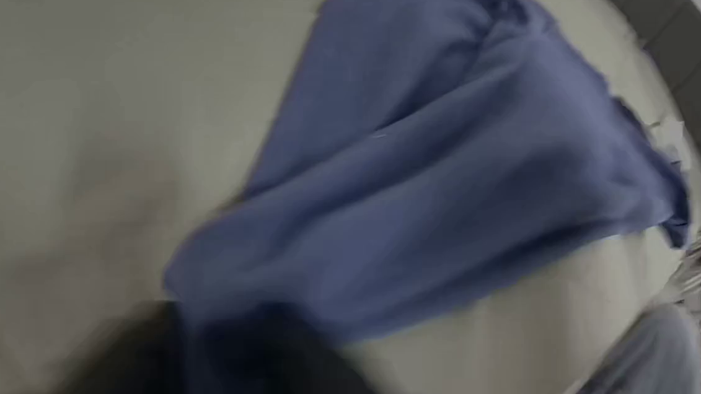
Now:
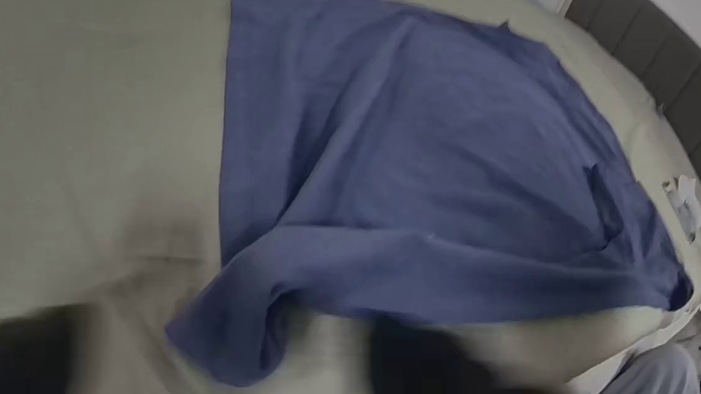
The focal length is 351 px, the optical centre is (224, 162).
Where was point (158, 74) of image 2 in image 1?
[62, 34]
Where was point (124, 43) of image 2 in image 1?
out of view
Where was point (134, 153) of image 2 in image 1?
[30, 170]
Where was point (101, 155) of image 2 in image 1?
out of view
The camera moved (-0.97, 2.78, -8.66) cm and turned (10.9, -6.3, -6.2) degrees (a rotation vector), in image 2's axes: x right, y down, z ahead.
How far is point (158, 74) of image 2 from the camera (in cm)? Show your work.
In image 1: (62, 34)
Lens distortion: too large to triangulate
Estimated depth ~ 28.6 cm
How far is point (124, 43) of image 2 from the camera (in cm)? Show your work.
In image 1: out of view, so can't triangulate
Estimated depth ~ 31.2 cm
